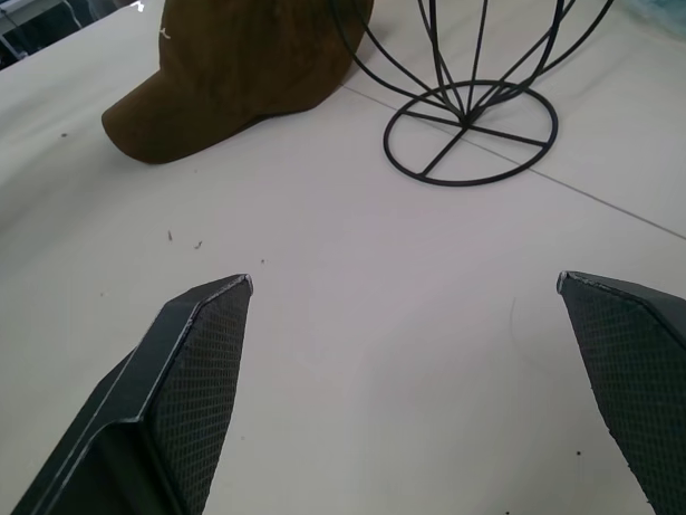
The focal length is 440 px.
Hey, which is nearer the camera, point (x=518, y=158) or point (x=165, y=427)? That would be point (x=165, y=427).
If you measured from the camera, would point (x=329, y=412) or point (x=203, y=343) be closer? That would be point (x=203, y=343).
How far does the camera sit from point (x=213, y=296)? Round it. It's roughly 3 inches from the lens.
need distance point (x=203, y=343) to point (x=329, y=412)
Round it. Looks like 6 inches.
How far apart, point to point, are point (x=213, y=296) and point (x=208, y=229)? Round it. About 11 inches apart.
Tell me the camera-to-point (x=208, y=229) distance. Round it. Somewhere near 13 inches.
